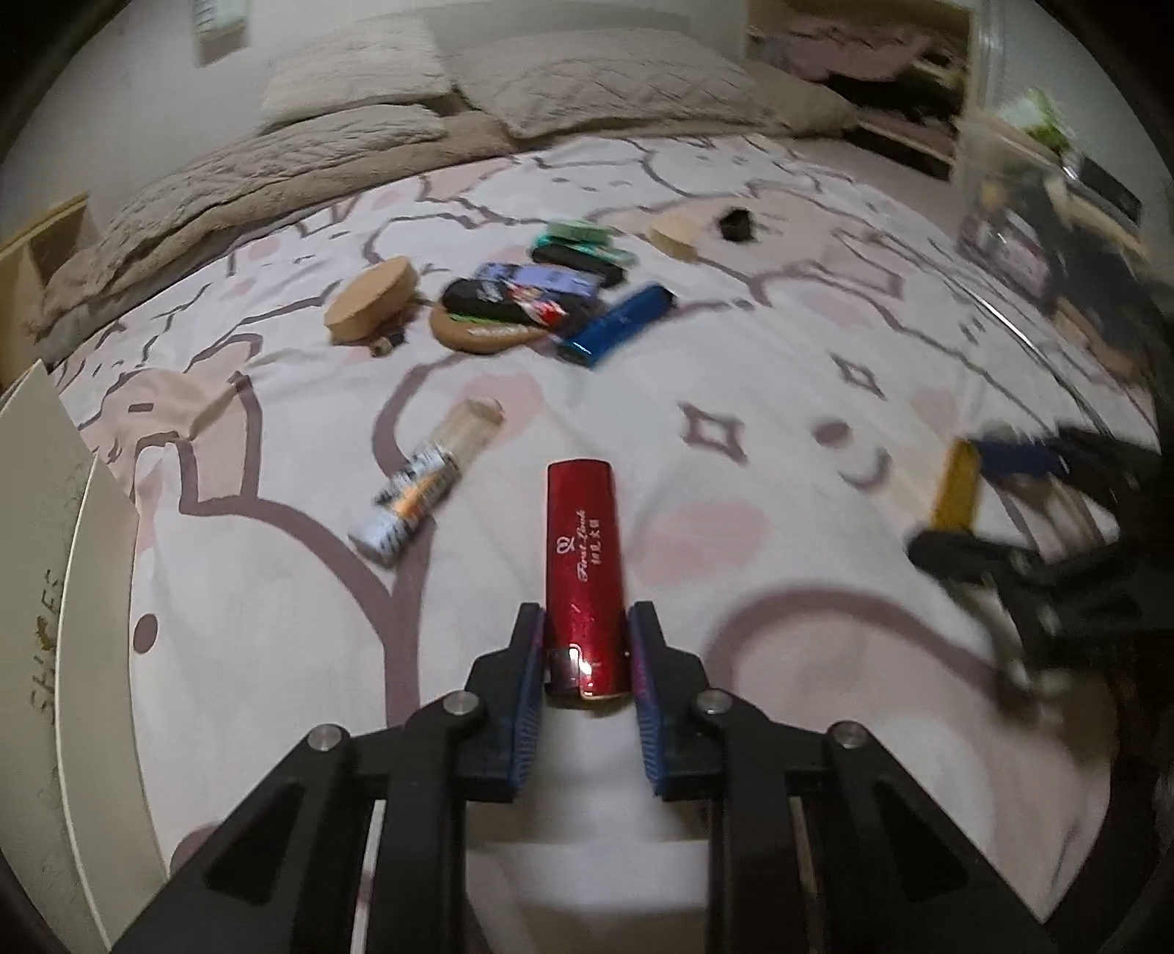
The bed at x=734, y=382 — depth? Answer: 18.9 cm.
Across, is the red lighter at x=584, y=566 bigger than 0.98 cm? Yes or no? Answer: Yes.
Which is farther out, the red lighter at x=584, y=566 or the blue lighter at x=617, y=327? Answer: The blue lighter.
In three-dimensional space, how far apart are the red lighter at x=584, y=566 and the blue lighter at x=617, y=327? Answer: 13.2 cm.
